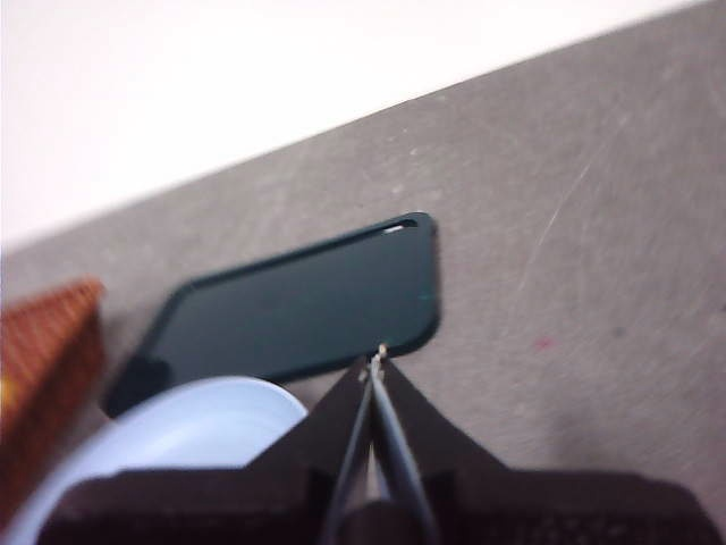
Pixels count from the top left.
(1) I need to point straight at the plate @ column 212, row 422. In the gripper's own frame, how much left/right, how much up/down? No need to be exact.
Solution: left 11 cm, then down 14 cm
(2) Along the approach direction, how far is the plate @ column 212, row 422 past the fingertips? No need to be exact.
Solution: around 17 cm
